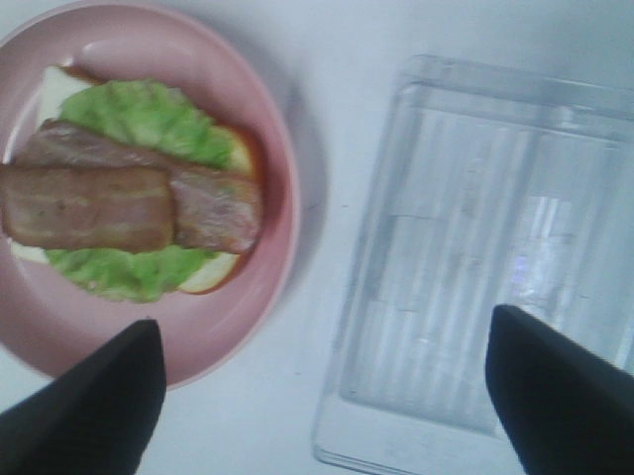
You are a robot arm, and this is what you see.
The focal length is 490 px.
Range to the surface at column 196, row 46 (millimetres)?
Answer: About 252mm.
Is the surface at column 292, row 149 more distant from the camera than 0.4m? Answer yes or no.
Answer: No.
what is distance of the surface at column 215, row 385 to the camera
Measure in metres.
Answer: About 0.297m.
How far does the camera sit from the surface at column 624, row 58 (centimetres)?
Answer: About 24.2cm.
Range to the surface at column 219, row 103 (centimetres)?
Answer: About 26.4cm.
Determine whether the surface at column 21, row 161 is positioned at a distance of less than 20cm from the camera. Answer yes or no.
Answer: No.
